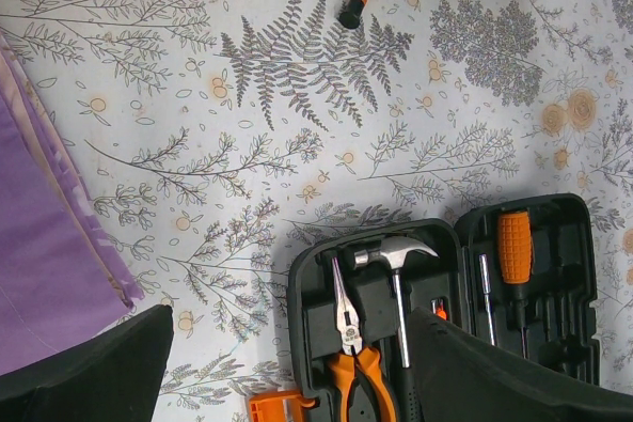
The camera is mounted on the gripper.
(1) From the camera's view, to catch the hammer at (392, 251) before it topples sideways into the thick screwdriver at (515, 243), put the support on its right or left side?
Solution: right
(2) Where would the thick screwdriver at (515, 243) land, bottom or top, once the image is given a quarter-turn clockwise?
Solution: bottom
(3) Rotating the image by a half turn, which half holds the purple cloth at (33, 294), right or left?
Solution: right
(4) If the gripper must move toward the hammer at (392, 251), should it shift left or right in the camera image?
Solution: right
